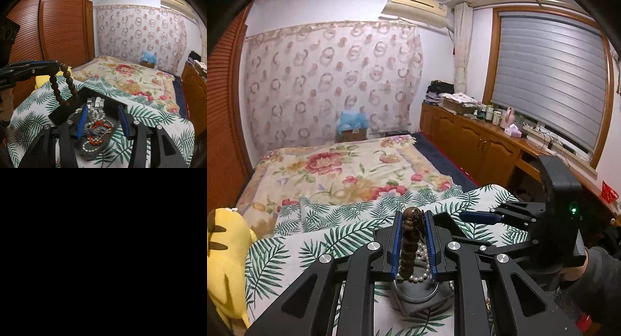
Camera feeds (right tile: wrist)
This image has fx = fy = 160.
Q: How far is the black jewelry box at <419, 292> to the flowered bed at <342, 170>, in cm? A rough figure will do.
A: ~87 cm
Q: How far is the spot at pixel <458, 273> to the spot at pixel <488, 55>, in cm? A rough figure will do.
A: ~222 cm
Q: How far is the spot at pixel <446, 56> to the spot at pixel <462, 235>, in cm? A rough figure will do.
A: ~245 cm
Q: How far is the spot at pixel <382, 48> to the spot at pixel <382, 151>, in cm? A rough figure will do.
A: ~139 cm
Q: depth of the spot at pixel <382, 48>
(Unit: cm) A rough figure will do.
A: ~143 cm
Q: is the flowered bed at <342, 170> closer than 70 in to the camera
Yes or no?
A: yes
